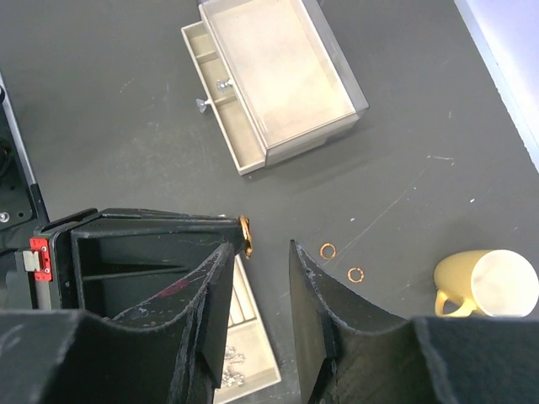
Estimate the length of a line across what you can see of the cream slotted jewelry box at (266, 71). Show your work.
True span ≈ 20.2 cm
Opposite edges: (199, 105), (334, 38)
Apparent span = √((334 − 199)² + (105 − 38)²) = 151 px
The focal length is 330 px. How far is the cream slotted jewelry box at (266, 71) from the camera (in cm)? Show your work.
Distance = focal length × true span ÷ apparent span = 330 × 20.2 ÷ 151 = 44.1 cm
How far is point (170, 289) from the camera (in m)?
0.093
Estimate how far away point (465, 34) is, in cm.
52.9
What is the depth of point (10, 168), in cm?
45.5
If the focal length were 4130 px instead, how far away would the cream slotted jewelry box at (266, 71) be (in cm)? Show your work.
Distance = focal length × true span ÷ apparent span = 4130 × 20.2 ÷ 151 = 552.5 cm
